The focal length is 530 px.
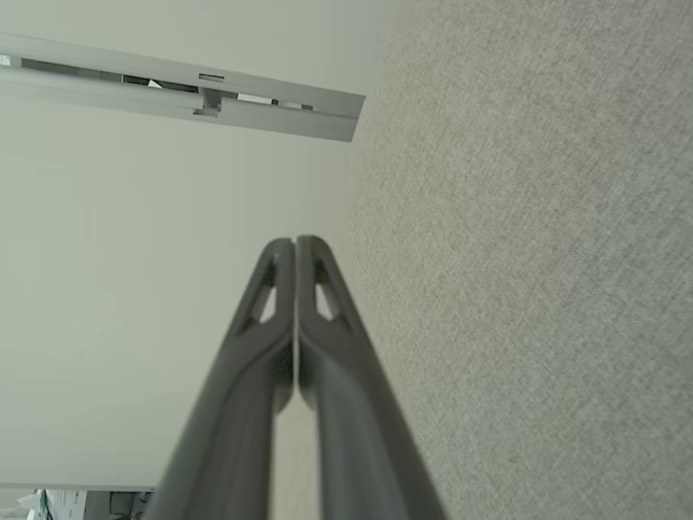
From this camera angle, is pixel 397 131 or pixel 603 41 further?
pixel 397 131

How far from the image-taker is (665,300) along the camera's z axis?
0.167m

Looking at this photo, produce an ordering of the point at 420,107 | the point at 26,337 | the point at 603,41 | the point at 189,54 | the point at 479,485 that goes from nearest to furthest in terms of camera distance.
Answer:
1. the point at 603,41
2. the point at 479,485
3. the point at 420,107
4. the point at 189,54
5. the point at 26,337

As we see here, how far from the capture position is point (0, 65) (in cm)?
63.4

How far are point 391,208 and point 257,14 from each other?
46.9cm

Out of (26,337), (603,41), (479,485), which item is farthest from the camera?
(26,337)

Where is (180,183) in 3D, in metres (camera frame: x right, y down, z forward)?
(-0.259, -0.119, 0.806)

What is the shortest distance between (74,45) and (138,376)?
66.2 centimetres

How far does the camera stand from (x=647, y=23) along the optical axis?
173 mm

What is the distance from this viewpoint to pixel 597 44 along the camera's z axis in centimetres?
19.2

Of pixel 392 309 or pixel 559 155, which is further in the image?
pixel 392 309

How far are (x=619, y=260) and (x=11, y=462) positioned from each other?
134.2cm

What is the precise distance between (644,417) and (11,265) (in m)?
0.910

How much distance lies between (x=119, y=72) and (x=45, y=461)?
0.925 metres

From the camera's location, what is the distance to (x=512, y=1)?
0.786 feet

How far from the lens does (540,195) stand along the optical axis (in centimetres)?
21.5

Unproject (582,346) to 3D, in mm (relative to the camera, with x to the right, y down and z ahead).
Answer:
(79, 29, 194)

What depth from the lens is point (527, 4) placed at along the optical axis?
229mm

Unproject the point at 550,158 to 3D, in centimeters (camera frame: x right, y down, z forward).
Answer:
(7.7, -3.9, 21.1)

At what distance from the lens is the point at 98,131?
0.721 meters

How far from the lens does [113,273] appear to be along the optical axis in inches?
34.86

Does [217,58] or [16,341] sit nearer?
[217,58]

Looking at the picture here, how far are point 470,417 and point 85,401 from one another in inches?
40.57
